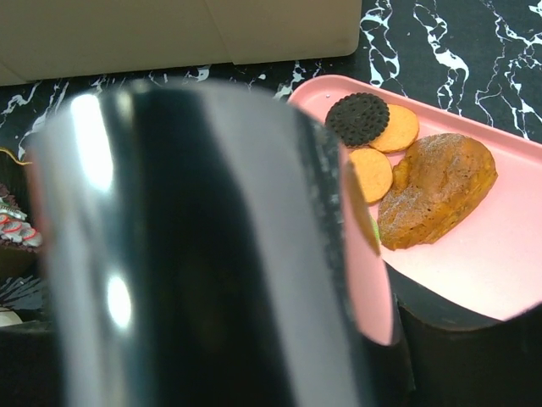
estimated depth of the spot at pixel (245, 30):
28.0 cm
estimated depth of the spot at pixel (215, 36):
28.9 cm
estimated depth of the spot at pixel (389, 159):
26.5 cm
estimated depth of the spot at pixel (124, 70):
34.2 cm
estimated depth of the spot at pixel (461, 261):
23.3 cm
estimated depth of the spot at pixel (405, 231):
23.6 cm
